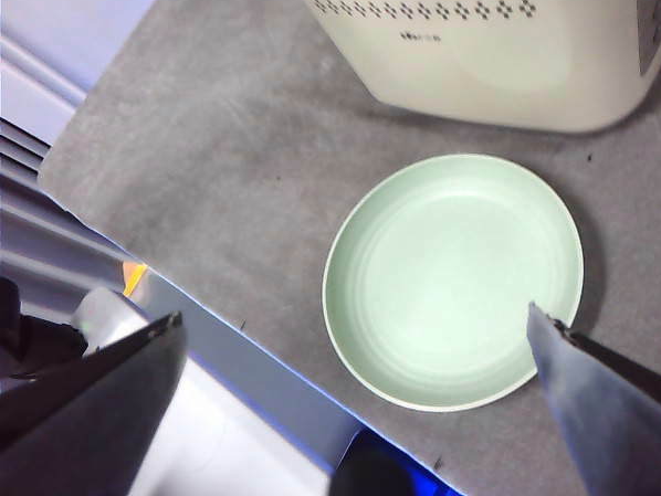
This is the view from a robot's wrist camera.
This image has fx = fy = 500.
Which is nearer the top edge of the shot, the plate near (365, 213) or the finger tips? The plate near (365, 213).
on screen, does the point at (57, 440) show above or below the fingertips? Below.
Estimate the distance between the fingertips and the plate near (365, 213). 0.300 m.
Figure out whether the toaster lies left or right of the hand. Right.
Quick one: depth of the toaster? 0.313 m.
